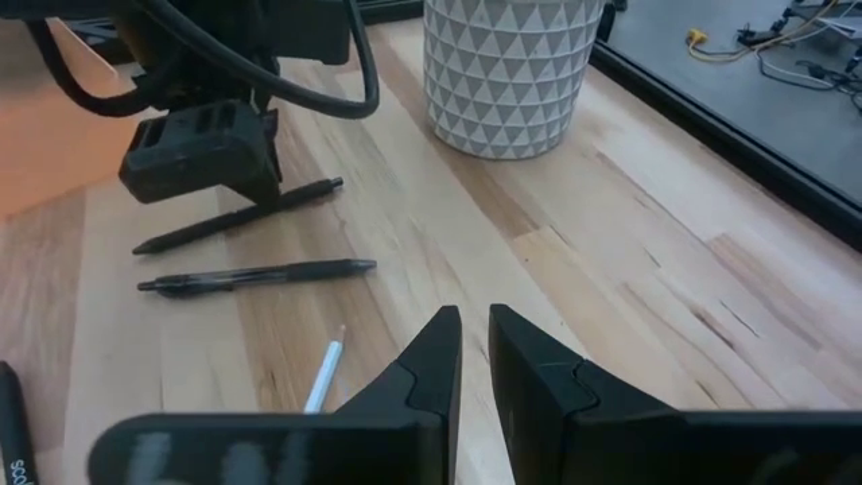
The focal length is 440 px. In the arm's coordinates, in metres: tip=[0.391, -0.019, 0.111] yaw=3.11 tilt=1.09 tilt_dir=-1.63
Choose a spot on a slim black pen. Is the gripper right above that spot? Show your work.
Slim black pen: pixel (22, 456)
Going straight down, the gripper lands at: (440, 468)
Error right in the image ≈ -0.192 m
Error up in the image ≈ 0.002 m
Image right, in the arm's axes = (cos(yaw), sin(yaw)) = (cos(3.11), sin(3.11)) = (-1.000, 0.032)
Image up, in the arm's axes = (-sin(yaw), cos(yaw)) = (-0.032, -1.000)
Move = error right × image right + error up × image up = -0.192 × (-1.000, 0.032) + 0.002 × (-0.032, -1.000) = (0.192, -0.008) m
Target = tip + move = (0.391, -0.019) + (0.192, -0.008) = (0.583, -0.027) m
Distance to move = √(0.192² + (-0.008)²) = 0.192 m
Lined up (within 0.02 m)? 0.192 ≥ 0.02, so no
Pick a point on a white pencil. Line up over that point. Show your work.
White pencil: pixel (333, 352)
Going straight down, the gripper lands at: (440, 468)
Error right in the image ≈ -0.059 m
Error up in the image ≈ 0.057 m
Image right, in the arm's axes = (cos(yaw), sin(yaw)) = (cos(3.11), sin(3.11)) = (-1.000, 0.032)
Image up, in the arm's axes = (-sin(yaw), cos(yaw)) = (-0.032, -1.000)
Move = error right × image right + error up × image up = -0.059 × (-1.000, 0.032) + 0.057 × (-0.032, -1.000) = (0.057, -0.059) m
Target = tip + move = (0.391, -0.019) + (0.057, -0.059) = (0.448, -0.078) m
Distance to move = √(0.057² + (-0.059)²) = 0.082 m
Already lined up (within 0.02 m)? 0.082 ≥ 0.02, so no
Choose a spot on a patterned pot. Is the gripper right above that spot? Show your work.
Patterned pot: pixel (507, 46)
Going straight down, the gripper lands at: (440, 468)
Error right in the image ≈ 0.041 m
Error up in the image ≈ 0.233 m
Image right, in the arm's axes = (cos(yaw), sin(yaw)) = (cos(3.11), sin(3.11)) = (-1.000, 0.032)
Image up, in the arm's axes = (-sin(yaw), cos(yaw)) = (-0.032, -1.000)
Move = error right × image right + error up × image up = 0.041 × (-1.000, 0.032) + 0.233 × (-0.032, -1.000) = (-0.048, -0.232) m
Target = tip + move = (0.391, -0.019) + (-0.048, -0.232) = (0.343, -0.251) m
Distance to move = √((-0.048)² + (-0.232)²) = 0.237 m
Lined up (within 0.02 m)? 0.237 ≥ 0.02, so no
